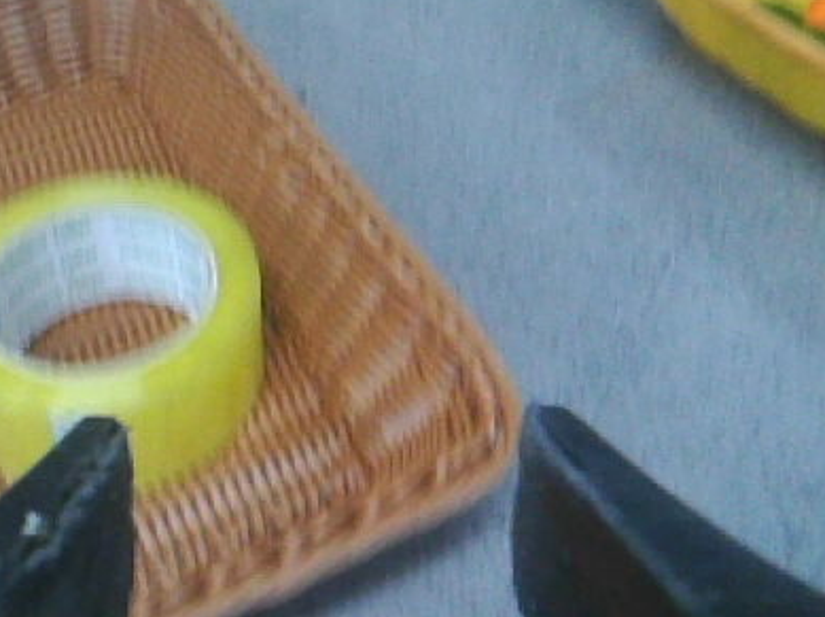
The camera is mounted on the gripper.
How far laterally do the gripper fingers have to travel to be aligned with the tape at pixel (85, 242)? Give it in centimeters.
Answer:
Left 8.0 centimeters.
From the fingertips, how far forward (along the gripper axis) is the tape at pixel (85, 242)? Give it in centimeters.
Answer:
About 25.3 centimeters.
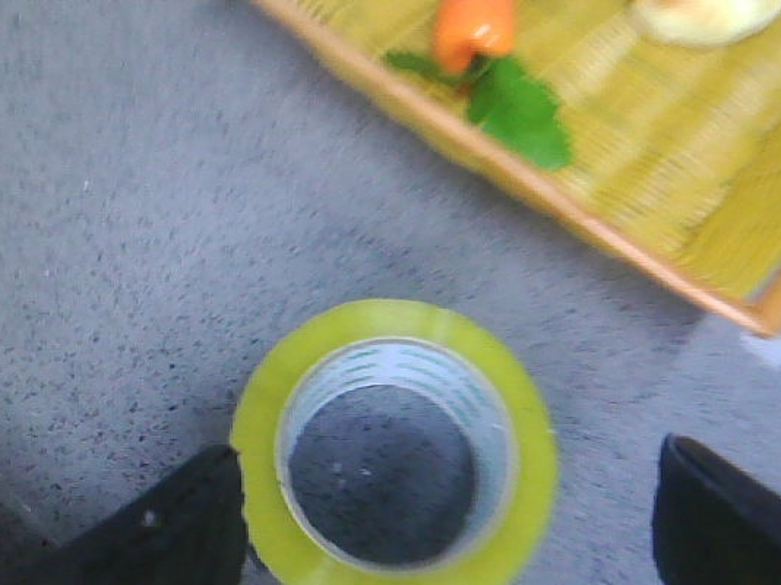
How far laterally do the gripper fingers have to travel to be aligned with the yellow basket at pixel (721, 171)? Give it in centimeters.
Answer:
Right 14.6 centimeters.
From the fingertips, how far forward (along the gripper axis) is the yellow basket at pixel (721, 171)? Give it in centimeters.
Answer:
About 28.2 centimeters.
